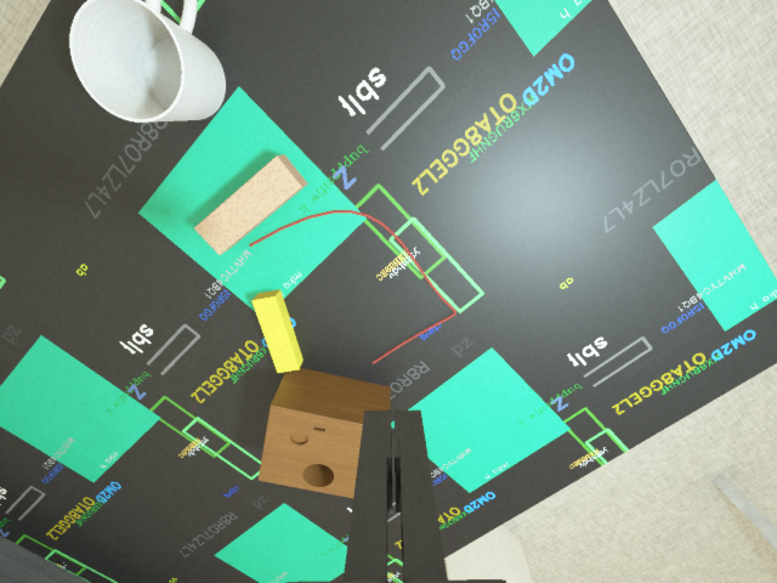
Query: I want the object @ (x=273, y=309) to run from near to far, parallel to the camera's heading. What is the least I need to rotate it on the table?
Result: 12°
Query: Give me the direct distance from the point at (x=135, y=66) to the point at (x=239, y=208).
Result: 0.15 metres
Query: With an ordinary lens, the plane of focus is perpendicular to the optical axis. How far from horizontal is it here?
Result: 22°
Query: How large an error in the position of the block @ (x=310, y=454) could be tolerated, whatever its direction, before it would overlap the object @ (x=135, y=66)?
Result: 0.28 metres
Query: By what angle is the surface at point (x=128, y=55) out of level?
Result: 86°
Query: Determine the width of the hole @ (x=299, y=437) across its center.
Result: 0.02 metres
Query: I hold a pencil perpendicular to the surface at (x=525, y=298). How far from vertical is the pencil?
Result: 0°
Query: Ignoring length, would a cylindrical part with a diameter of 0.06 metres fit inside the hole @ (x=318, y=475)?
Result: no
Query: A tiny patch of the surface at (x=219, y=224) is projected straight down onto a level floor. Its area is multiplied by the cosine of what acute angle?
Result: 0°
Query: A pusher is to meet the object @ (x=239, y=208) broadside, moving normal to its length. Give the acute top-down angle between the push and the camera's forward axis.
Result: 37°
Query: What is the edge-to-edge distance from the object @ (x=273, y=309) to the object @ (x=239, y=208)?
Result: 0.06 metres
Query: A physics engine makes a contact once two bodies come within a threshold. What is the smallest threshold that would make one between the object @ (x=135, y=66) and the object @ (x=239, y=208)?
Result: 0.07 metres
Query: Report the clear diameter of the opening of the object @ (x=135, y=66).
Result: 0.08 metres
